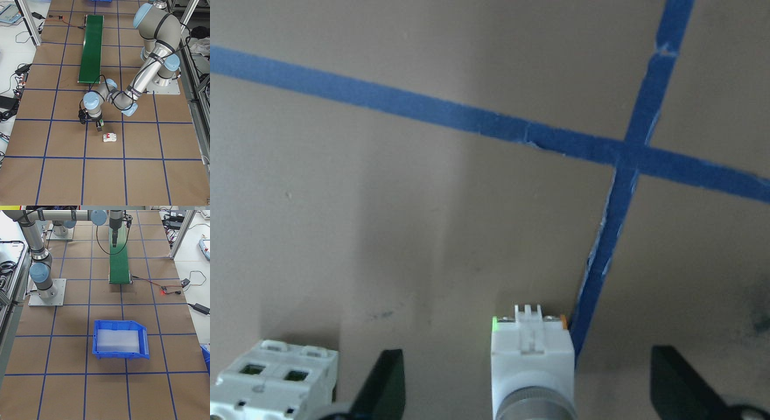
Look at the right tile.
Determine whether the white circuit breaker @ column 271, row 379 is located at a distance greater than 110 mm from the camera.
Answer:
yes
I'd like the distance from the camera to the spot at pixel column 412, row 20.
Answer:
149 mm
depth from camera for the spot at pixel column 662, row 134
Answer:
158 mm
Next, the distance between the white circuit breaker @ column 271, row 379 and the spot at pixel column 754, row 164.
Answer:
207 mm
